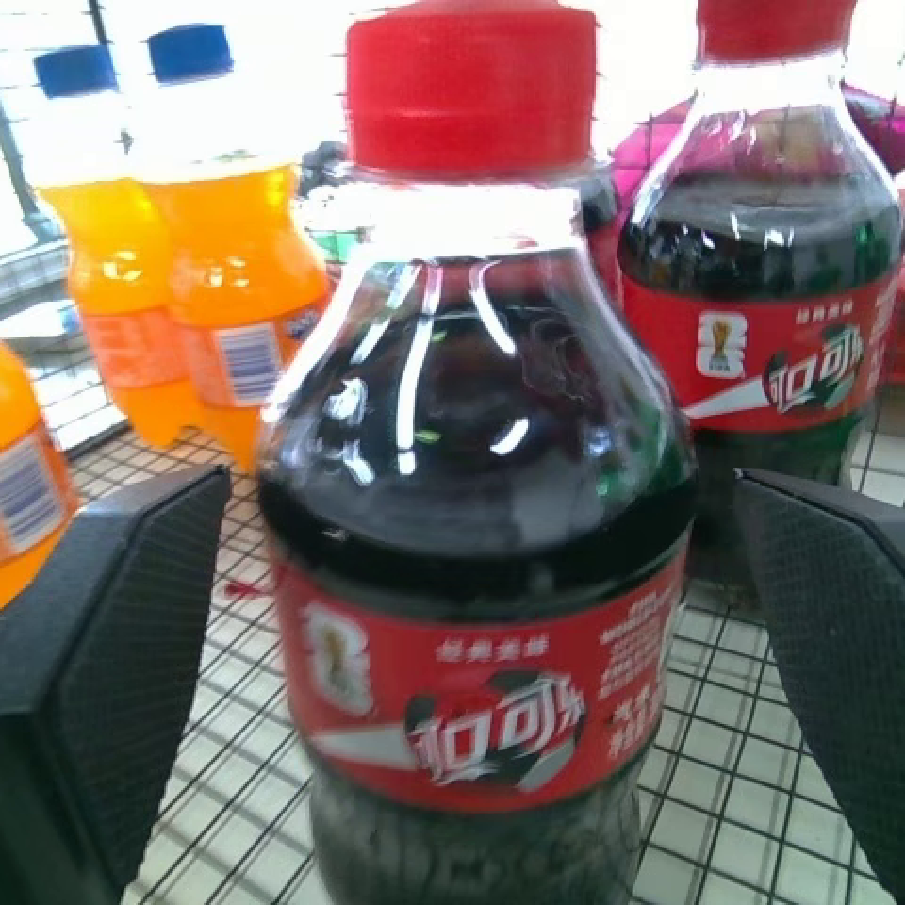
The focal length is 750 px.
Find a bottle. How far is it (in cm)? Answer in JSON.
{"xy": [479, 745], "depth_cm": 9.5}
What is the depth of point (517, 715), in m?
0.09
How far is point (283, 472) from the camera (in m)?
0.10
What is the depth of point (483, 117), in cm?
7.6
